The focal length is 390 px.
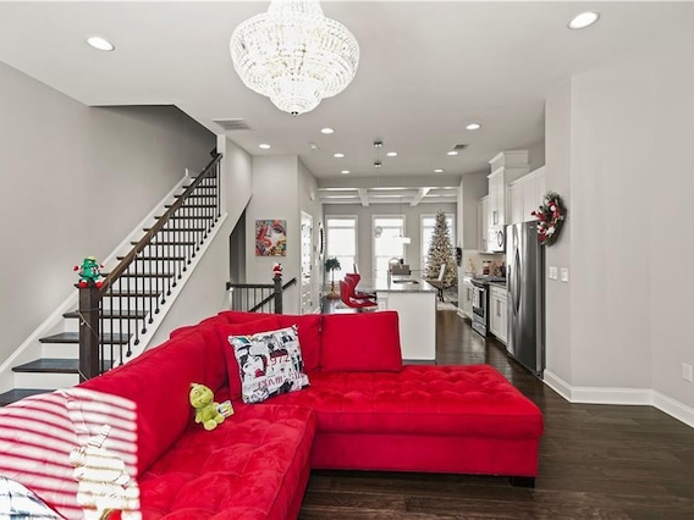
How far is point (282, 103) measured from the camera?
82.5 inches

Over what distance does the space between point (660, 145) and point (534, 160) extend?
2.88 m

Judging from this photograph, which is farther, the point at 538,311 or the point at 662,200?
the point at 538,311

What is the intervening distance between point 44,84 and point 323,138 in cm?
323

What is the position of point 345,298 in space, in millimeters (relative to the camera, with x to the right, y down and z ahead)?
(-25, 558, 5676)

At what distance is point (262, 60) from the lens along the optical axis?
6.04 ft

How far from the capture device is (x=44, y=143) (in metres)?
3.78

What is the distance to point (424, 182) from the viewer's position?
8770 mm

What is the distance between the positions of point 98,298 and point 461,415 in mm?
2661

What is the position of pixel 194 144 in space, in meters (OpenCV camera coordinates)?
(-2.58, -1.96, 6.67)

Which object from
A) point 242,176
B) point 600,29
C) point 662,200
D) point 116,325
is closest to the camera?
point 600,29

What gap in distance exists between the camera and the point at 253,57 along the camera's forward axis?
1874mm

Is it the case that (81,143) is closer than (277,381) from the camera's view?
No

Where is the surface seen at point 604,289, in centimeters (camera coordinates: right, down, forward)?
(239, 28, 363)

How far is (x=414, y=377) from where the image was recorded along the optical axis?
112 inches

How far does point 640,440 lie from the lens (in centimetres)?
288

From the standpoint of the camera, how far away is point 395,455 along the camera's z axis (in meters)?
2.34

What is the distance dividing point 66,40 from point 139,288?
272 centimetres

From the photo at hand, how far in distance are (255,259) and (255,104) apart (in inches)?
119

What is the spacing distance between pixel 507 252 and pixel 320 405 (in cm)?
386

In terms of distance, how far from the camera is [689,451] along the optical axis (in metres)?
2.70

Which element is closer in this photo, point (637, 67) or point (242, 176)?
point (637, 67)

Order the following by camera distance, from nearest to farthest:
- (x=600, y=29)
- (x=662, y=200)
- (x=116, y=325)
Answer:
(x=600, y=29) → (x=662, y=200) → (x=116, y=325)
